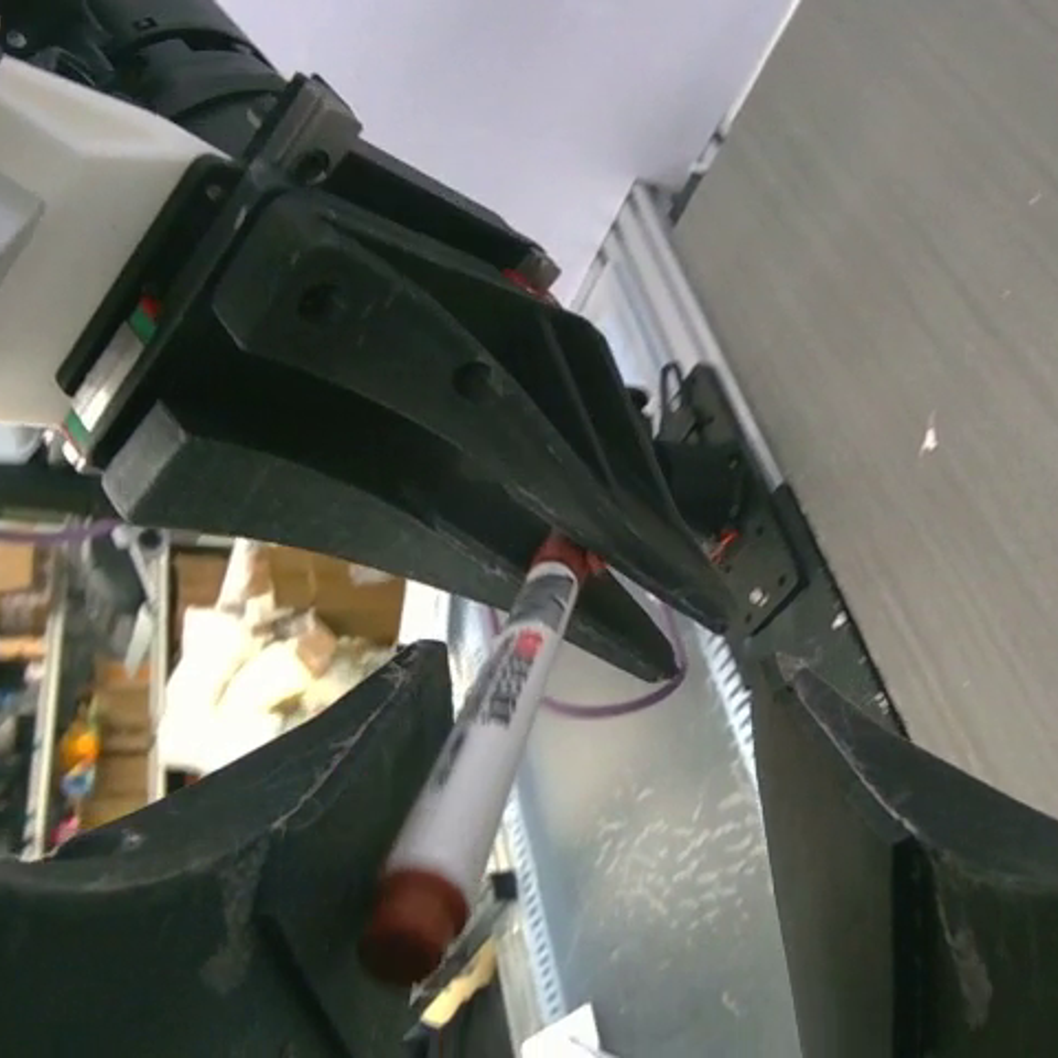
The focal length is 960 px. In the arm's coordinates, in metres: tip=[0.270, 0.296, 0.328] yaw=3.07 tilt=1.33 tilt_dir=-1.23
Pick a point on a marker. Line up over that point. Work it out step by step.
Marker: at (441, 849)
Going straight down, the gripper lands at: (601, 656)
Offset right in the image ≈ 0.028 m (measured parallel to the ground, though from here the point appears left of the landing spot)
Offset up in the image ≈ -0.025 m
Image right, in the arm's axes = (cos(yaw), sin(yaw)) = (cos(3.07), sin(3.07)) = (-0.997, 0.072)
Image up, in the arm's axes = (-sin(yaw), cos(yaw)) = (-0.072, -0.997)
Move = offset right × image right + offset up × image up = 0.028 × (-0.997, 0.072) + (-0.025) × (-0.072, -0.997) = (-0.026, 0.027) m
Goal = tip + move = (0.270, 0.296) + (-0.026, 0.027) = (0.244, 0.323) m
Length of the move = √((-0.026)² + 0.027²) = 0.037 m
Lined up already (within 0.02 m)? 0.037 ≥ 0.02, so no
